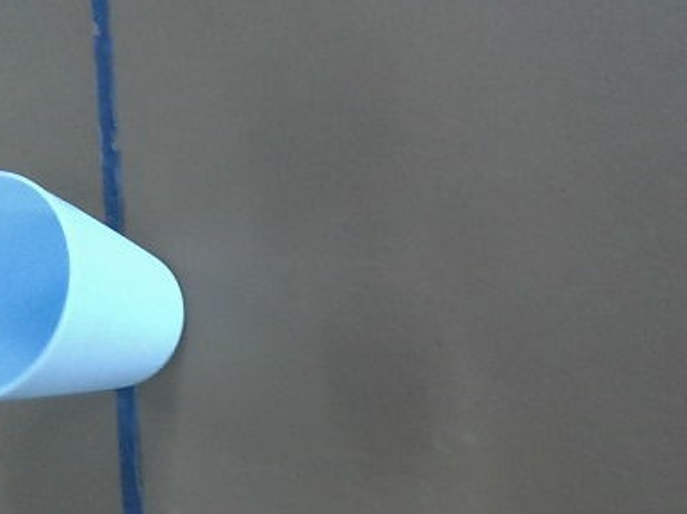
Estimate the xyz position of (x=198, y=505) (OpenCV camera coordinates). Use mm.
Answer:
(-57, 99, 326)

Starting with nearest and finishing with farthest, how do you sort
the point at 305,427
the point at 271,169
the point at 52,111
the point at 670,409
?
the point at 670,409 → the point at 305,427 → the point at 271,169 → the point at 52,111

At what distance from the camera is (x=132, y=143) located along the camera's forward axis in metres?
0.375

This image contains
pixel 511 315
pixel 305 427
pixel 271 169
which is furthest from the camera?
pixel 271 169

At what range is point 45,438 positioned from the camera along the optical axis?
0.359m

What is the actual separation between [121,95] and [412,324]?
0.175 meters

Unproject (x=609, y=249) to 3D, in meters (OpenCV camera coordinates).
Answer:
(0.095, -0.003, 0.288)

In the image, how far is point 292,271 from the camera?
0.333m

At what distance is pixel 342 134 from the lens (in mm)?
337

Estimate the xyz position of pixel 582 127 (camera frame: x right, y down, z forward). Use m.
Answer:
(0.088, -0.048, 0.301)

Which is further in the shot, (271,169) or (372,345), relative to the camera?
(271,169)

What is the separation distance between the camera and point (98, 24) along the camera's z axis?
1.300ft

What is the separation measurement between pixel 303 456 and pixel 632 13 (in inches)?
8.18

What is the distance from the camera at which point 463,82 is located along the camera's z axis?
1.058 feet

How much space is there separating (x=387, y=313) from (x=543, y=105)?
99mm

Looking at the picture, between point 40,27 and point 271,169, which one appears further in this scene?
point 40,27

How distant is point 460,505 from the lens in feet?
0.949

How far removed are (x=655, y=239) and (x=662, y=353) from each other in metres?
0.040

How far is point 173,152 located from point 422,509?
0.185 m

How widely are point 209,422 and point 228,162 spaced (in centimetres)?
10.9

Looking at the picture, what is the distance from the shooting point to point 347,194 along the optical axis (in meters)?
0.331

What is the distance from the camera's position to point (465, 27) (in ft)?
1.073

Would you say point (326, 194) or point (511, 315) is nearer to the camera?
point (511, 315)
